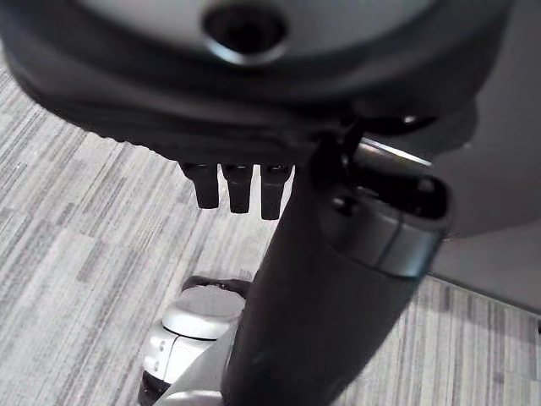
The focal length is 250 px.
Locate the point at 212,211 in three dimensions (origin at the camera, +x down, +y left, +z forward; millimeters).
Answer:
(-5, 149, 636)

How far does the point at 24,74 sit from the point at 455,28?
2.80 inches

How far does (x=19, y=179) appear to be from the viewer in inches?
22.31

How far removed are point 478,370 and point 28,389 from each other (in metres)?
1.03

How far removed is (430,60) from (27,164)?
806 millimetres

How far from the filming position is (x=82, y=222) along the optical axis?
0.57 meters

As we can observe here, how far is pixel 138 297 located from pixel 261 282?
577 millimetres

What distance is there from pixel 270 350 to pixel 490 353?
2.997 ft

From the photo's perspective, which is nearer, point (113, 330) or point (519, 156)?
point (519, 156)

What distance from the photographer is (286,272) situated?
0.06 m

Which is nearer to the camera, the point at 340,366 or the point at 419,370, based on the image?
the point at 340,366

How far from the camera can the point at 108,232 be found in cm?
57.5

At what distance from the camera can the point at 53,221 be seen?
55.8 centimetres

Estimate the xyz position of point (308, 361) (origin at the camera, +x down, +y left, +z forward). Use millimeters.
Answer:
(46, -11, 79)

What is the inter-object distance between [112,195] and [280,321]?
0.65 m

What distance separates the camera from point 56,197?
1.880ft

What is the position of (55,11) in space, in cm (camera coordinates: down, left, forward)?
(-3.0, 3.2, 3.6)

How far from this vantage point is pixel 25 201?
1.829 ft

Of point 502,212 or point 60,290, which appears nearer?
point 502,212

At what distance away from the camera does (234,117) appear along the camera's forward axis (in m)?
0.05

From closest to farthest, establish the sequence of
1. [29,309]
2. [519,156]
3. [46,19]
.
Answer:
[46,19], [519,156], [29,309]

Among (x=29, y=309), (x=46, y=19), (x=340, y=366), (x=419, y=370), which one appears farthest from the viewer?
(x=419, y=370)

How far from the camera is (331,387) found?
0.08m
